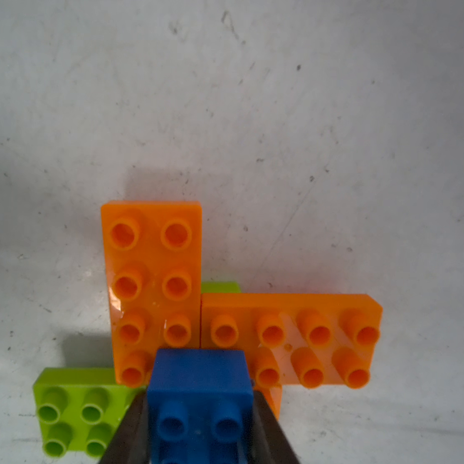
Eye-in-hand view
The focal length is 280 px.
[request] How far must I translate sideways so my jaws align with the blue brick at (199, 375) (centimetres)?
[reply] 0.2 cm to the left.
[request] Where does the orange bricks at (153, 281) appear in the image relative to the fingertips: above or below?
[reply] Above.
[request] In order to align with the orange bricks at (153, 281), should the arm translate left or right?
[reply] Left.
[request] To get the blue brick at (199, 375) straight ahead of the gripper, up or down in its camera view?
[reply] Up.
